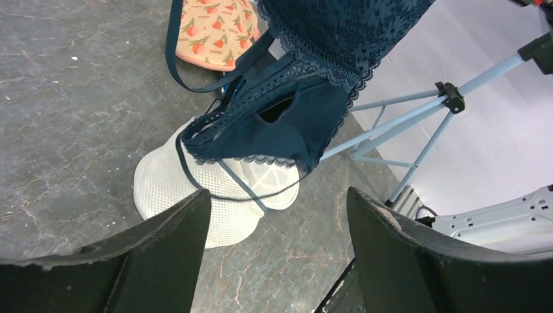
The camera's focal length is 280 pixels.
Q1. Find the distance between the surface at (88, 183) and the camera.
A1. roughly 36.7cm

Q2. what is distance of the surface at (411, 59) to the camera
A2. roughly 75.9cm

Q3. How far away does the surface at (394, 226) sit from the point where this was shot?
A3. roughly 9.1cm

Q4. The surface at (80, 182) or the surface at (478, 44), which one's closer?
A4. the surface at (80, 182)

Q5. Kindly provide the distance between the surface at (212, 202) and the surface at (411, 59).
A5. roughly 68.0cm

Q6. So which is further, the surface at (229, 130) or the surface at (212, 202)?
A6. the surface at (212, 202)

